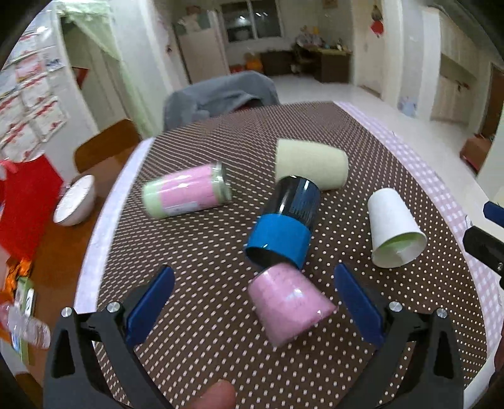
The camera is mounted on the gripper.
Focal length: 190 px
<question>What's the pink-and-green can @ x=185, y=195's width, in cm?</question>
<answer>6.3 centimetres</answer>
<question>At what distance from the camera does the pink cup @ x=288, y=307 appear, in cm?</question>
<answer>14.9 centimetres</answer>
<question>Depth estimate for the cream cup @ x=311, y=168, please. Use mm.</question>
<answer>252 millimetres</answer>
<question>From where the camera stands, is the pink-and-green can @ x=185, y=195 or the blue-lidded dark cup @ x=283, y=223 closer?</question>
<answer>the blue-lidded dark cup</answer>
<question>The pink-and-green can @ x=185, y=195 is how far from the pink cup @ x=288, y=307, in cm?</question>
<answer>20.0 centimetres</answer>
